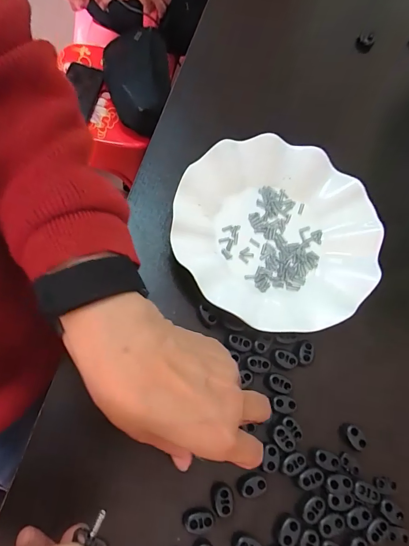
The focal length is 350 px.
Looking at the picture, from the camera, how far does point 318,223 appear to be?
1.151ft

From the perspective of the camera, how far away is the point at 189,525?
0.741 feet

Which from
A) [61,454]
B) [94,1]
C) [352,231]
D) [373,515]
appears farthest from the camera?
[94,1]

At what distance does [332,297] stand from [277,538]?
19.1cm

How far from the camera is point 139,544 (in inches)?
8.65

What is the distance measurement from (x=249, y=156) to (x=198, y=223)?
3.49 inches

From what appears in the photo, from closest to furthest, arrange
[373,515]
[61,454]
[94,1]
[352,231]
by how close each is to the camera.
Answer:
[61,454], [373,515], [352,231], [94,1]

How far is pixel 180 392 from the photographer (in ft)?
0.57

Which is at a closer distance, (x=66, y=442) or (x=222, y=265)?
(x=66, y=442)

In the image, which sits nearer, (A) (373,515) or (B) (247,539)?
(B) (247,539)

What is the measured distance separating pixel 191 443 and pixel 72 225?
0.13m

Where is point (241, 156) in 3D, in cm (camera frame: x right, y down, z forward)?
(3.0, -10.6, 34.9)

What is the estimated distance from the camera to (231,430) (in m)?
0.18

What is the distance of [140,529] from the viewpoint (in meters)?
0.23

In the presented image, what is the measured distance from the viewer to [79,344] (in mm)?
168

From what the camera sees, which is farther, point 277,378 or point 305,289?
point 305,289

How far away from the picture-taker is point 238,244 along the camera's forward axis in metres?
0.33

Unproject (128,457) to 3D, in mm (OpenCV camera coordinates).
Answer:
(-59, 142, 245)

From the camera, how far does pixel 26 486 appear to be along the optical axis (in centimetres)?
21.3

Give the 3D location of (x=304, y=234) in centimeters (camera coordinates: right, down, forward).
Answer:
(8.9, -3.2, 34.6)

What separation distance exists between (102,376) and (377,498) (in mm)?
237

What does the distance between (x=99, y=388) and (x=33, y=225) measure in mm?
92

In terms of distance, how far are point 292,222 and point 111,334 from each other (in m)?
0.23
